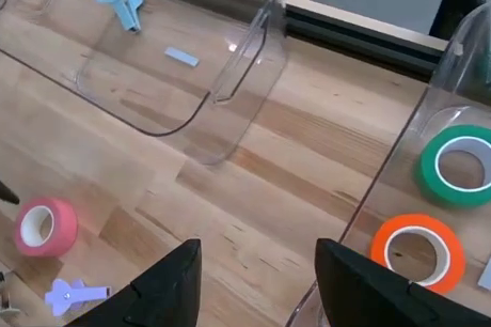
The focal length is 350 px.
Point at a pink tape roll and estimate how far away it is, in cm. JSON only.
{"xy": [37, 245], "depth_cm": 35.2}
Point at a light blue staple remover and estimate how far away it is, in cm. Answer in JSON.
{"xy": [132, 25], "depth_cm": 38.6}
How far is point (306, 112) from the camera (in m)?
0.325
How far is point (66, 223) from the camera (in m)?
0.356
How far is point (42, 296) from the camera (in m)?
0.362
